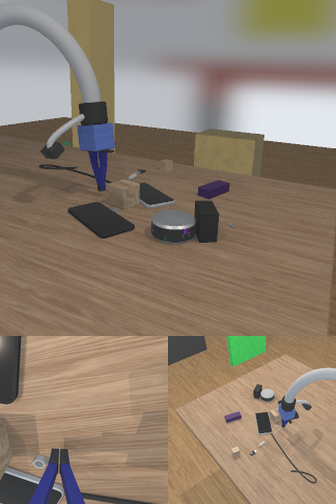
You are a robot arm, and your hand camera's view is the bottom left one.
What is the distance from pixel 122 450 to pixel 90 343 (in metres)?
0.10

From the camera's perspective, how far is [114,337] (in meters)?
0.11

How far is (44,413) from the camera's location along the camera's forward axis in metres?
0.14

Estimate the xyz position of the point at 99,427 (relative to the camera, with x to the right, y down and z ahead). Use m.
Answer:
(0.013, 0.006, 0.144)

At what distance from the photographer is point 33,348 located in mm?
109

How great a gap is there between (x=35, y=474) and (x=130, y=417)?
124 mm

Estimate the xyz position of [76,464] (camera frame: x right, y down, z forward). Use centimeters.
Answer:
(-0.8, 4.7, 17.2)

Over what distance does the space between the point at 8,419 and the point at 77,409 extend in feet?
0.22

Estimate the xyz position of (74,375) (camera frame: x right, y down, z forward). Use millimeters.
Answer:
(-7, -32, 120)

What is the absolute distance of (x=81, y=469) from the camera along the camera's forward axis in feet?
0.58

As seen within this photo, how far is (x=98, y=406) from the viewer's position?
0.438 feet

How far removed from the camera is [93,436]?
0.15m

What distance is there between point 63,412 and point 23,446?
2.40 inches

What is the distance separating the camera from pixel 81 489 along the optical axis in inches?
7.71

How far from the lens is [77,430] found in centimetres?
14.8

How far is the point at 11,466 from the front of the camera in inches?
7.10
